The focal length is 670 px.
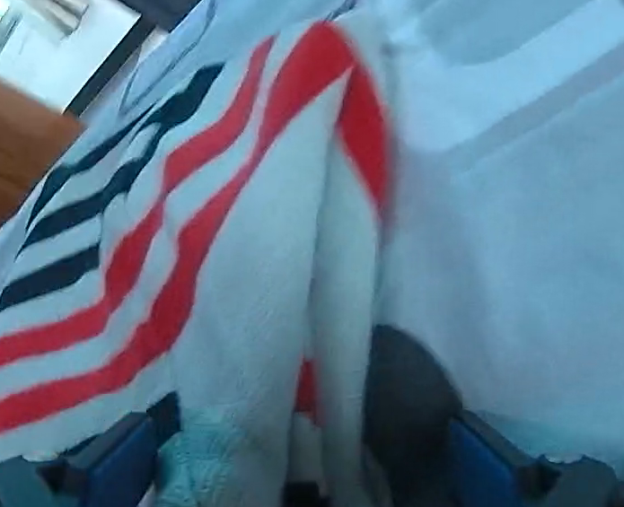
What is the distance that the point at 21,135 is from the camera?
90.75 inches

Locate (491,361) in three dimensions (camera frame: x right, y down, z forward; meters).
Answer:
(0.042, 0.025, 0.151)

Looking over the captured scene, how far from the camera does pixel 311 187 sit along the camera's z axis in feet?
0.601

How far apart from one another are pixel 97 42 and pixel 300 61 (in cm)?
357.1

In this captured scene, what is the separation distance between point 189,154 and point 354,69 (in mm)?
60

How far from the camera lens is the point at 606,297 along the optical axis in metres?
0.134

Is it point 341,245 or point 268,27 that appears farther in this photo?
point 268,27

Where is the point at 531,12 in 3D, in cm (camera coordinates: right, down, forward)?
(6.6, -7.3, 18.3)

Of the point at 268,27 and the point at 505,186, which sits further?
the point at 268,27

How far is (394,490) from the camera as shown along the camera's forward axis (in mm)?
155

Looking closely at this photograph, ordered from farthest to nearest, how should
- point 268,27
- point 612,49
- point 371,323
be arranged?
point 268,27, point 371,323, point 612,49

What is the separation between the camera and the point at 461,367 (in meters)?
0.156

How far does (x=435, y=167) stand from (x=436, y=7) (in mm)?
69

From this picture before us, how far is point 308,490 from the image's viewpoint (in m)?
0.152

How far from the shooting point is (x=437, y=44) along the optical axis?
21.2 centimetres

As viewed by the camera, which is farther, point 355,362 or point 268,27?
point 268,27

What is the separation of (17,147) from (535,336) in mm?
2451

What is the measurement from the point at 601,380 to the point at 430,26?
14.0 centimetres

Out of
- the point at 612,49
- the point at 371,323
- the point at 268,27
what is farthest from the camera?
the point at 268,27

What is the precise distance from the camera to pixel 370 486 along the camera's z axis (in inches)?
6.27

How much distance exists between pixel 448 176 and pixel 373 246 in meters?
0.029

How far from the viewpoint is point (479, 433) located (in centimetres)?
12.3

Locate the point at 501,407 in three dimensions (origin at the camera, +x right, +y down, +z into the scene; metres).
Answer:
(0.043, 0.035, 0.144)
